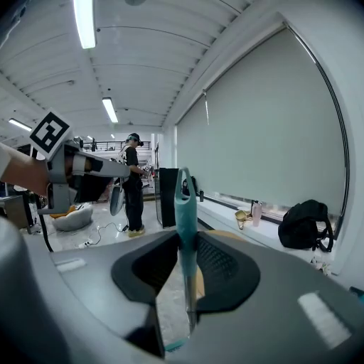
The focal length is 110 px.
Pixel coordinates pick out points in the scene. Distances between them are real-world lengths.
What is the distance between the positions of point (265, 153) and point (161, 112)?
3.25m

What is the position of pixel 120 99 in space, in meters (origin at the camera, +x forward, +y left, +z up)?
(2.105, 1.566, 2.035)

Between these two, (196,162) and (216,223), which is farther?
(196,162)

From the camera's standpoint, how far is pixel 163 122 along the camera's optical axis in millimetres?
3781

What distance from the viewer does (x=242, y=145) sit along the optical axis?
3.858 feet

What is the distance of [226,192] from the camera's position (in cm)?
151.4

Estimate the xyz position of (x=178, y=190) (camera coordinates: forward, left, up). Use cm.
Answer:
(10.6, 0.3, -0.9)

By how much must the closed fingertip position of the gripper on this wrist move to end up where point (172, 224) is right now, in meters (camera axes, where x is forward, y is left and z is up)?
(1.784, 0.179, -0.721)

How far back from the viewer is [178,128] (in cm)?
307.8

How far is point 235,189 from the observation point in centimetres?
135.4

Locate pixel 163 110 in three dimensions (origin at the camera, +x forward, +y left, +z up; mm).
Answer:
(2944, 605, 2202)

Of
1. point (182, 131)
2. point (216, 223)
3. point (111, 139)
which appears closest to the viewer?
point (216, 223)

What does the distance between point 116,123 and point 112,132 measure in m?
0.33

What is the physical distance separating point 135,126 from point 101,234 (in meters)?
3.65

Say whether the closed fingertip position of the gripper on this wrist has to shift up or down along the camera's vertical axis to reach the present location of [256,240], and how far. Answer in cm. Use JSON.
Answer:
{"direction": "down", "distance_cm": 51.5}

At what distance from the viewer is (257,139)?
0.97 metres

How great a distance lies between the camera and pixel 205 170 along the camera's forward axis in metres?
1.97

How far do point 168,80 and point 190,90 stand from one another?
53.7cm

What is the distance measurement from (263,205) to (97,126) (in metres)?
5.24

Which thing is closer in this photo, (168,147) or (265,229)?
(265,229)

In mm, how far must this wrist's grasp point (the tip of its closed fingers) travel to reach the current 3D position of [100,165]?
166

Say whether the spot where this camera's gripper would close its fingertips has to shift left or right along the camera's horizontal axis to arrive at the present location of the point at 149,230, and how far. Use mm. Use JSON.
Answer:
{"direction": "left", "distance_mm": 577}

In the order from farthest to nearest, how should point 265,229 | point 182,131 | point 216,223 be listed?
1. point 182,131
2. point 216,223
3. point 265,229

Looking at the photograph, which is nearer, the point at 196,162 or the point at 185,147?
the point at 196,162

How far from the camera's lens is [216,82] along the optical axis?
1364 mm

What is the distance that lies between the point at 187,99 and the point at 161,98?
73.7cm

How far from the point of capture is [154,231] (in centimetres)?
174.7
